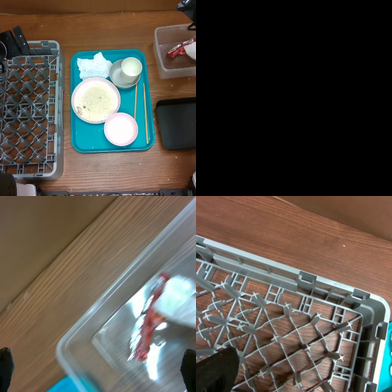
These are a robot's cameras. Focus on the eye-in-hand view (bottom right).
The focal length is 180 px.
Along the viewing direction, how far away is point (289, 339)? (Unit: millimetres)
Looking through the camera, point (289, 339) is about 356 millimetres away.
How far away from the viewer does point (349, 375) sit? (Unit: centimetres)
From the viewpoint of this photo, point (349, 375) is 32.5 centimetres away.
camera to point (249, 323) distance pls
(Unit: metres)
Looking through the camera, point (249, 323) is about 0.363 metres away.
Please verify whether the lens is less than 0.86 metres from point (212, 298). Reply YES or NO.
YES
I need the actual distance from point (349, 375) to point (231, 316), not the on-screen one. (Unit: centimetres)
From point (349, 375) to point (231, 316) it is 25.4 centimetres.
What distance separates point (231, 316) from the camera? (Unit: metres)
The range from the camera to point (231, 316) is 0.364 metres.
